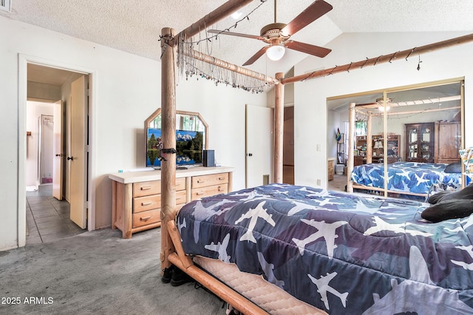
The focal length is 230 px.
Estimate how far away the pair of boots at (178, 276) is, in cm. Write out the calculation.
Edge pixels: (163, 271), (192, 281)
Physical size ~ 25.2 cm
Size in pixels = sqrt((192 - 163)**2 + (281 - 271)**2) = 31 px
Distance = focal length * physical size / size in pixels = 230 * 25.2 / 31 = 187.0 cm
